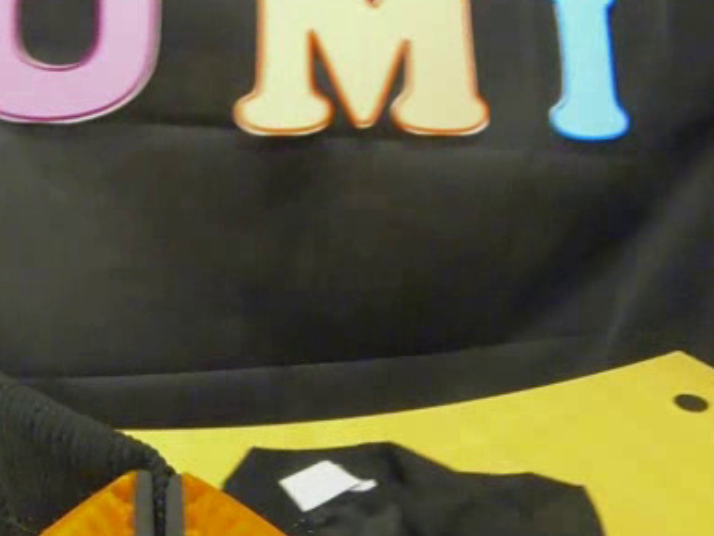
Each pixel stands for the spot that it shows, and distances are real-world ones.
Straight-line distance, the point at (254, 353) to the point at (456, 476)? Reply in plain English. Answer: 32.6 cm
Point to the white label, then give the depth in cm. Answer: (323, 483), 47.5 cm
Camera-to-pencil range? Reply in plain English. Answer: I can't find the pencil in this picture.
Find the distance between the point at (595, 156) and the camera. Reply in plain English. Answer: Close to 78.0 cm.
